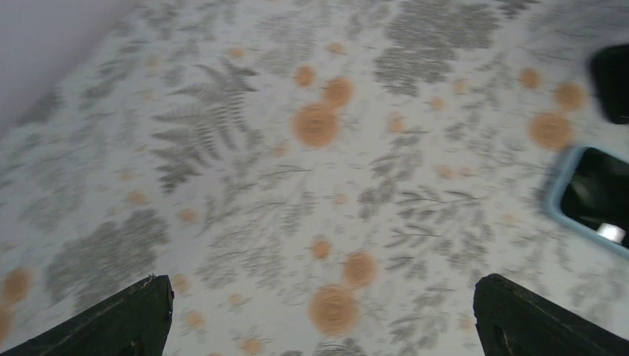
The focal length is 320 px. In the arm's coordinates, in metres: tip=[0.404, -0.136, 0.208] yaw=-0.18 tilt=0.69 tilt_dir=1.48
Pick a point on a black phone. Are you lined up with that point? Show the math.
Black phone: pixel (610, 61)
Where the gripper would land if lowered vertically: (339, 270)
Offset right in the image ≈ 0.265 m
Offset up in the image ≈ 0.191 m
Image right, in the arm's axes = (cos(yaw), sin(yaw)) = (cos(-0.18), sin(-0.18)) = (0.984, -0.179)
Image up, in the arm's axes = (-sin(yaw), cos(yaw)) = (0.179, 0.984)
Move = offset right × image right + offset up × image up = 0.265 × (0.984, -0.179) + 0.191 × (0.179, 0.984) = (0.295, 0.141) m
Target = tip + move = (0.404, -0.136) + (0.295, 0.141) = (0.699, 0.005) m
Distance to move = √(0.295² + 0.141²) = 0.327 m
Lined up (within 0.02 m)? 0.327 ≥ 0.02, so no
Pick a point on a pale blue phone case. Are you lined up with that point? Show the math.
Pale blue phone case: pixel (572, 155)
Where the gripper would land if lowered vertically: (339, 270)
Offset right in the image ≈ 0.209 m
Offset up in the image ≈ 0.096 m
Image right, in the arm's axes = (cos(yaw), sin(yaw)) = (cos(-0.18), sin(-0.18)) = (0.984, -0.179)
Image up, in the arm's axes = (-sin(yaw), cos(yaw)) = (0.179, 0.984)
Move = offset right × image right + offset up × image up = 0.209 × (0.984, -0.179) + 0.096 × (0.179, 0.984) = (0.223, 0.057) m
Target = tip + move = (0.404, -0.136) + (0.223, 0.057) = (0.627, -0.079) m
Distance to move = √(0.223² + 0.057²) = 0.230 m
Lined up (within 0.02 m)? 0.230 ≥ 0.02, so no
